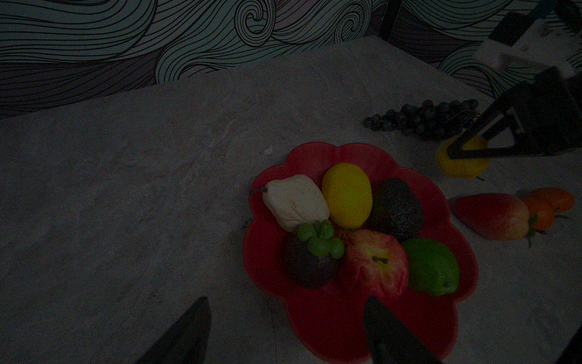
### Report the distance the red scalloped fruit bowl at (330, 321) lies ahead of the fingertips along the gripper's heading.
62mm.

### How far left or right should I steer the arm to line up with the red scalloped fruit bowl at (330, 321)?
Right: 45mm.

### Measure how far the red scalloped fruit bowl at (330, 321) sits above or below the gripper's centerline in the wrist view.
Down: 112mm.

